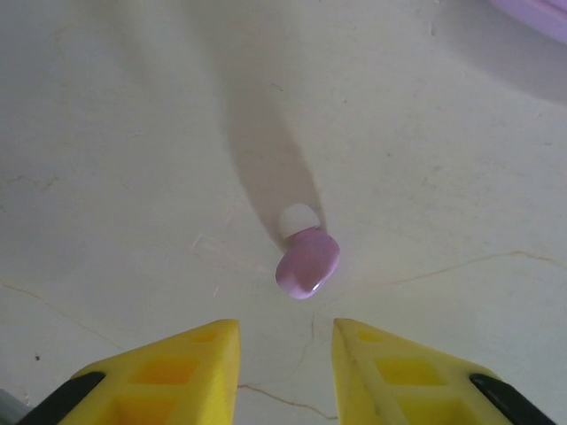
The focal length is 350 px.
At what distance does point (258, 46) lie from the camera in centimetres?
10.5

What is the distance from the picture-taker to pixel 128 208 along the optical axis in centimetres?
12.8

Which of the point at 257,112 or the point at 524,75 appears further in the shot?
the point at 257,112

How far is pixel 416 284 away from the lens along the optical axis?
101 millimetres

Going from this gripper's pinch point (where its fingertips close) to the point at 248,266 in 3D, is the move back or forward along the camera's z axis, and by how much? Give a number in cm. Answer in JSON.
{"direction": "forward", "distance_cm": 2.3}

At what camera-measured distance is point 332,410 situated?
115mm

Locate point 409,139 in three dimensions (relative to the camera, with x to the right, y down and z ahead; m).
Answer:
(0.036, -0.020, 0.096)

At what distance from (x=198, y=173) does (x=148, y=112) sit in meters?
0.03

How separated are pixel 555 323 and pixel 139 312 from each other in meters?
0.14

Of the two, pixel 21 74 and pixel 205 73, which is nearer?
pixel 205 73

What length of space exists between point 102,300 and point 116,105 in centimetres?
7.6

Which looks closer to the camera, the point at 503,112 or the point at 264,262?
the point at 503,112

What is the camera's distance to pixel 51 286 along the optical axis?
0.477 ft

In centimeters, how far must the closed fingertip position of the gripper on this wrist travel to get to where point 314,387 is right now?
3.5

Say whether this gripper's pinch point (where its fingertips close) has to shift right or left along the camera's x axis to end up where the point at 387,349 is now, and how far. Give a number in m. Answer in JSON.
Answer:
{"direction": "right", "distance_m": 0.021}

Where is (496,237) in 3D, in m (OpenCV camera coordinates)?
(0.058, 0.007, 0.094)

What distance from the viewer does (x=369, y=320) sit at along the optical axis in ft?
0.35

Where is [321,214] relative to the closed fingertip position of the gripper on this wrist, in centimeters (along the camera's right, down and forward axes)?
(1.1, -3.3, 1.3)

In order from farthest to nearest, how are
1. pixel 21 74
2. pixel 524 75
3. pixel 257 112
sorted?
pixel 21 74
pixel 257 112
pixel 524 75

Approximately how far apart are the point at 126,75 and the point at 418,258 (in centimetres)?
11.3

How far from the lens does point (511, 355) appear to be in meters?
0.10

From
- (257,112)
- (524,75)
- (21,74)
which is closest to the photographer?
(524,75)

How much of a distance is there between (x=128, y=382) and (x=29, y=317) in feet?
0.41

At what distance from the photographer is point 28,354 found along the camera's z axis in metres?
0.15

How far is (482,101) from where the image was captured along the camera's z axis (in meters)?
0.09

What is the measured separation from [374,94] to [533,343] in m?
0.08

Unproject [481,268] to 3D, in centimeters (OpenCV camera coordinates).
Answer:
(5.5, 1.6, 9.6)
